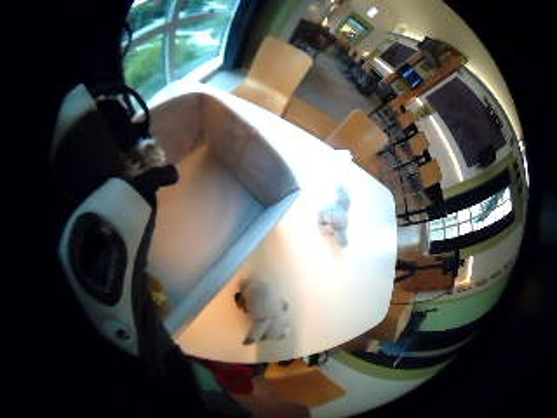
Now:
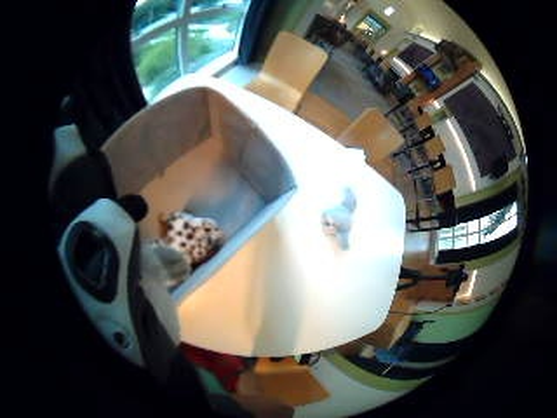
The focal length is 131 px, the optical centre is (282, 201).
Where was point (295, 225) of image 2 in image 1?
[293, 227]
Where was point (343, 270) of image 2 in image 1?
[343, 267]
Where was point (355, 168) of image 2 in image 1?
[345, 168]
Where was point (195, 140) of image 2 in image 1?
[190, 146]
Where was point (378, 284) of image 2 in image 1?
[377, 278]
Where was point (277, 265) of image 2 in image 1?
[280, 268]
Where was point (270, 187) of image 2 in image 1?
[270, 190]
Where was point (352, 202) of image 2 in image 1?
[346, 201]
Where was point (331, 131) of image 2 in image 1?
[318, 134]
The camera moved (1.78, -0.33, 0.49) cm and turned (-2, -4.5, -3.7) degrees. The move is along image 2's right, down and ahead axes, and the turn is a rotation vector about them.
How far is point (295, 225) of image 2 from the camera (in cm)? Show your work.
Match in image 1: (293, 227)
Lens distortion: small
Corrected for the turn = (293, 227) rotated by (2, 4.5, 3.7) degrees = (302, 223)
Shift in x = 302 - 295 = 7 px, too small to triangulate
Depth ≈ 30.9 cm
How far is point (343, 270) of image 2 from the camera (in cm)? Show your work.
Match in image 1: (343, 267)
Lens distortion: too large to triangulate
Depth ≈ 34.1 cm
